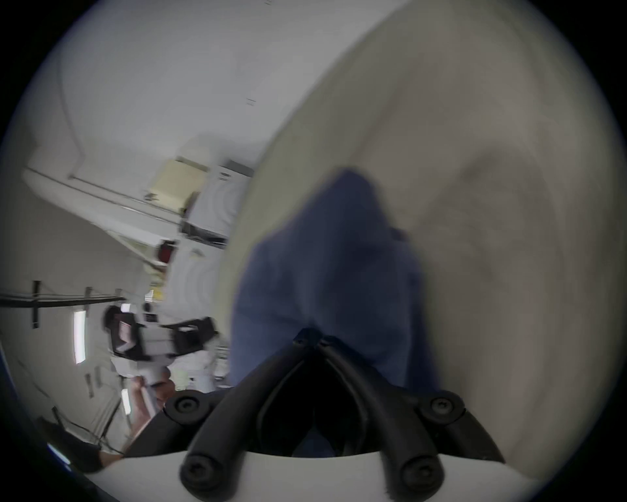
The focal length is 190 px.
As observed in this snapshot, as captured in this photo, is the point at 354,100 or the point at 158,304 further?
the point at 158,304

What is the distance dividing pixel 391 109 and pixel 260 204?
43.7 cm

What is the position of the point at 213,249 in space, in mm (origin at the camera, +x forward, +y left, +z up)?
(1143, 679, 12)

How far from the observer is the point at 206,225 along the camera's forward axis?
1.147 m

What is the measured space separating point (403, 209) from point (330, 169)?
116 millimetres

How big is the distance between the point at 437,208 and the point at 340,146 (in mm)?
143

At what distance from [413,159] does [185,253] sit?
1.300 meters

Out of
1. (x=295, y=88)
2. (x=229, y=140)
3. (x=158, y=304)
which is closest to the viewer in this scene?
(x=295, y=88)

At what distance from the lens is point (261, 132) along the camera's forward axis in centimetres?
111.1

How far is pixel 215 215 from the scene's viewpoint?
3.911ft

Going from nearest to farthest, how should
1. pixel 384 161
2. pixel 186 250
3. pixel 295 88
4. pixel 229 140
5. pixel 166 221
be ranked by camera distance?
pixel 384 161, pixel 295 88, pixel 186 250, pixel 229 140, pixel 166 221

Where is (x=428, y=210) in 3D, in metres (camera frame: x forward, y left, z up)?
(0.096, -0.069, 0.024)

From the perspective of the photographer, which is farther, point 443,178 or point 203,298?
point 203,298

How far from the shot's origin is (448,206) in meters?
0.085

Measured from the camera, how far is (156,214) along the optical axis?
5.349 ft

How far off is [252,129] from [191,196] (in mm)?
756

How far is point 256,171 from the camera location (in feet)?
3.585

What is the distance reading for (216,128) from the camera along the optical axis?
1057 millimetres

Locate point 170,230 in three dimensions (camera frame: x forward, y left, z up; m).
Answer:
(1.717, 1.636, 0.234)

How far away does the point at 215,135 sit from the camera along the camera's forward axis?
3.695 ft

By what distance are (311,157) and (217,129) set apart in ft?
4.325

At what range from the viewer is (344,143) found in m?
0.184

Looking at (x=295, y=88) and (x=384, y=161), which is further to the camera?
(x=295, y=88)
